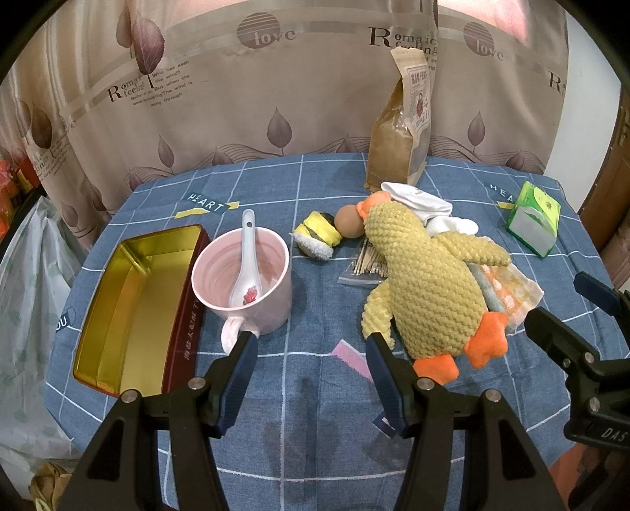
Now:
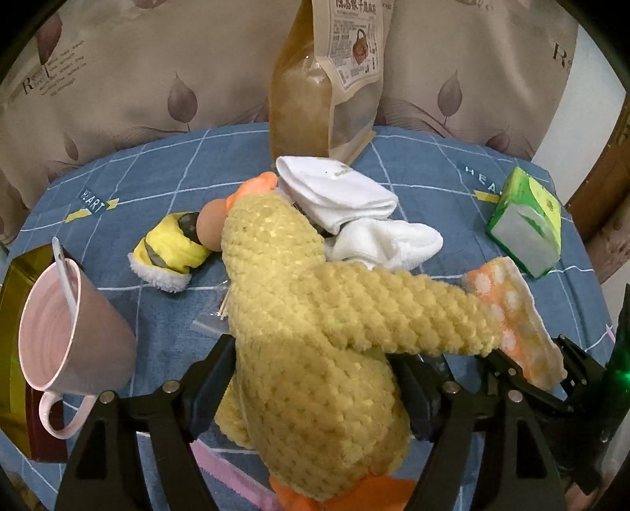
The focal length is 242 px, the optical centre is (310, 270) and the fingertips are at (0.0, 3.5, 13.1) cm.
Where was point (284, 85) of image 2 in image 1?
[380, 133]
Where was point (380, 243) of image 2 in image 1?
[449, 226]
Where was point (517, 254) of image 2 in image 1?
[528, 241]
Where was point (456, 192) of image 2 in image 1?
[484, 203]
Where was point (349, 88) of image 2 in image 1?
[417, 135]
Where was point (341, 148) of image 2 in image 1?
[413, 176]
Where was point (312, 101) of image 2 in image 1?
[398, 146]
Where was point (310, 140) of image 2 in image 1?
[395, 170]
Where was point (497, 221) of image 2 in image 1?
[512, 220]
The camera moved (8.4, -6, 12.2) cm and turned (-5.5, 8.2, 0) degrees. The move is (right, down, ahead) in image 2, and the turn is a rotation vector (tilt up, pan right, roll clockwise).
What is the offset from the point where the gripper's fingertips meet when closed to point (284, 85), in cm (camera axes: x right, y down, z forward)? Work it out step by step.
Match in image 1: (380, 133)
Lens distortion: too large to triangulate
Depth by eye: about 16.9 cm
Right of the camera: about -2.4 cm
Down from the camera: about -16.6 cm
Offset = (right, down, depth) - fingertips = (-2.4, -16.6, 16.9) - (0.0, 3.5, 13.1) = (-2.4, -20.1, 3.8) cm
Would the fingertips close on that exact spot? no
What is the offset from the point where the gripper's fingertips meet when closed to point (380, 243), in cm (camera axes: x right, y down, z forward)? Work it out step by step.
Match in image 1: (449, 226)
Lens distortion: too large to triangulate
Depth by eye: about 13.6 cm
Right of the camera: about 4.1 cm
Down from the camera: about -1.6 cm
Offset = (right, down, depth) - fingertips = (4.1, -1.6, 13.6) - (0.0, 3.5, 13.1) = (4.1, -5.1, 0.5) cm
Would the fingertips close on that exact spot? no
